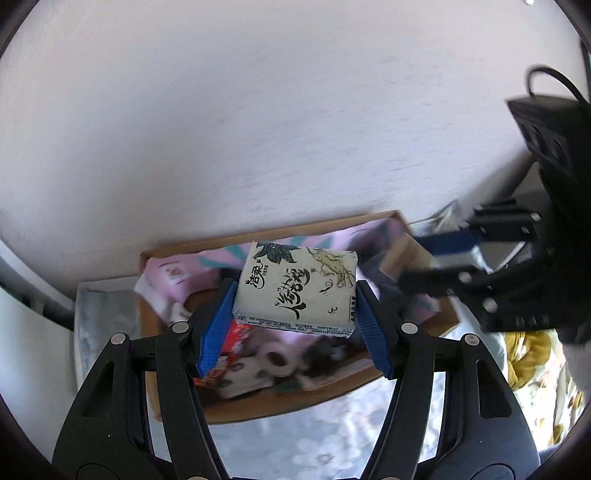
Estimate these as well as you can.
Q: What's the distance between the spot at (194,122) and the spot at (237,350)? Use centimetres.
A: 20.7 cm
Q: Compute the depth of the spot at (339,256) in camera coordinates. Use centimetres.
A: 11.9 cm
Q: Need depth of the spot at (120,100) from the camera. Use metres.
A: 0.077 m
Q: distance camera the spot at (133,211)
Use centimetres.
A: 13.7 cm
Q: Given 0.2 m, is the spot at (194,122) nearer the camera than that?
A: yes
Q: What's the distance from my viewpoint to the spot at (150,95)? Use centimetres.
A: 8.3 cm
